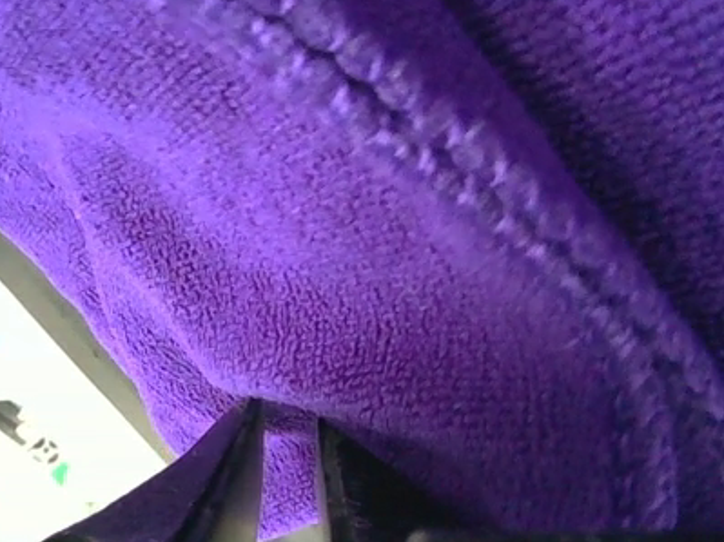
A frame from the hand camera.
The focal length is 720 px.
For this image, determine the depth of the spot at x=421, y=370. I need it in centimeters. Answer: Approximately 9.8 centimeters.
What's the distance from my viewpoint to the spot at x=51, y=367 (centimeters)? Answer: About 34.4 centimeters from the camera.
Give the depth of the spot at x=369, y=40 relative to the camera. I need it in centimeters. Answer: 7.3 centimeters.
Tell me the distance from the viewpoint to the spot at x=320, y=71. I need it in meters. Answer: Around 0.075 meters.
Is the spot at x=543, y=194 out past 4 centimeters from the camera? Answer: Yes.
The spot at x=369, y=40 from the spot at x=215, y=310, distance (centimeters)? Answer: Roughly 5.6 centimeters in a straight line.
